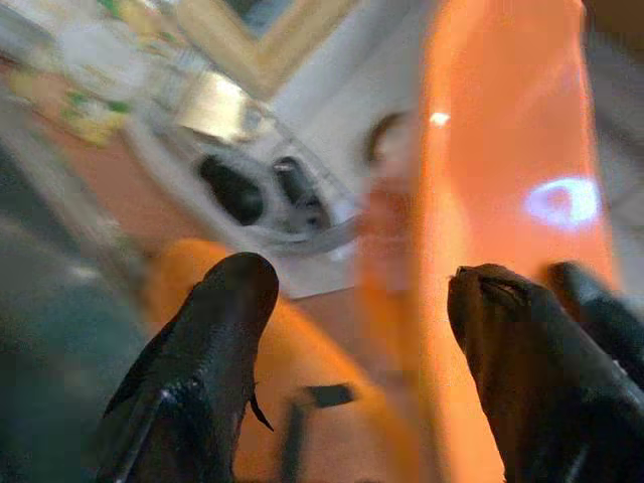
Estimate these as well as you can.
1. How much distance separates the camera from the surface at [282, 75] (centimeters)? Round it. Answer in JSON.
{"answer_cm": 72}
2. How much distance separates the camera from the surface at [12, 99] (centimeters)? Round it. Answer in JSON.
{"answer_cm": 29}
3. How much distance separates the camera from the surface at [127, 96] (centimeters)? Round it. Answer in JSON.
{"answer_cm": 34}
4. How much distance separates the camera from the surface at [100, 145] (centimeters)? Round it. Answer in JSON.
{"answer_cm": 35}
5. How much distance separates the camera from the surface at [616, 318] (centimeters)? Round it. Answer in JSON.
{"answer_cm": 19}
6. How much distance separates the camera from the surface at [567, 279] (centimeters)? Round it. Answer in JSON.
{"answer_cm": 20}
